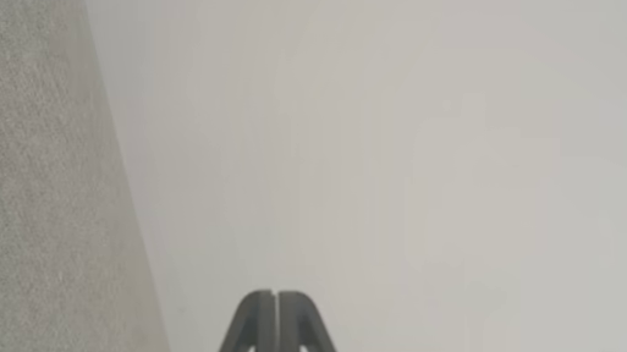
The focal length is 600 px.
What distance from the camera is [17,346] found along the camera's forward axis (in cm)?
23.8

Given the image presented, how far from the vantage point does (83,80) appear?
1.115ft

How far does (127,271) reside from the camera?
392 mm

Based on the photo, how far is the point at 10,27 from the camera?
0.252 meters

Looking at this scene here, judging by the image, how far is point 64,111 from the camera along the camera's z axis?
302 millimetres

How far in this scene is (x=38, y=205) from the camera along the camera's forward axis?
0.264 m

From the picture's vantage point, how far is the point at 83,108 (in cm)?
33.4
